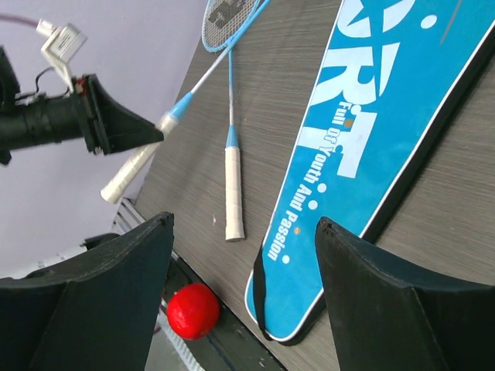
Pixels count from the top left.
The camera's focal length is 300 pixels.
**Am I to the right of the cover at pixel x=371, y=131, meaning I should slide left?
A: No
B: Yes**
A: No

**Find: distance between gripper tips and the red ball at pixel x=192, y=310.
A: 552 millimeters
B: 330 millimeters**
B: 330 millimeters

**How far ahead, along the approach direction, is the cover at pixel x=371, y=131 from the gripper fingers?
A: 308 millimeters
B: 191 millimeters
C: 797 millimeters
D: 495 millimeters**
B: 191 millimeters

